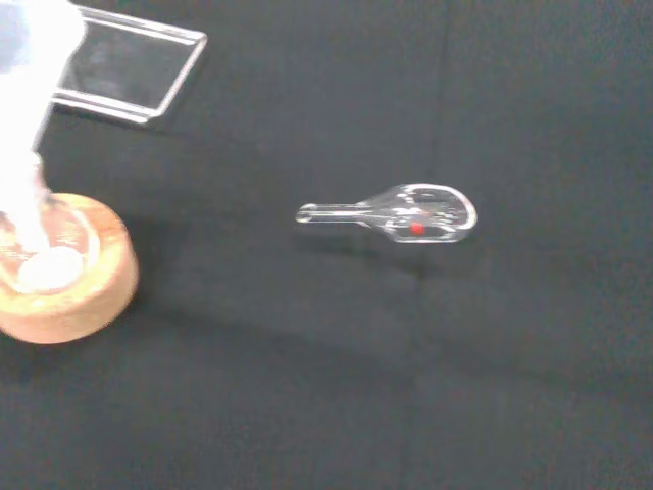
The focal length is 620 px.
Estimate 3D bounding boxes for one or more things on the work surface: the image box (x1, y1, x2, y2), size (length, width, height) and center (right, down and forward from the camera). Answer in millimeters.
clear glass flask: [296, 184, 478, 243], [108, 30, 27], [37, -21, 380] mm

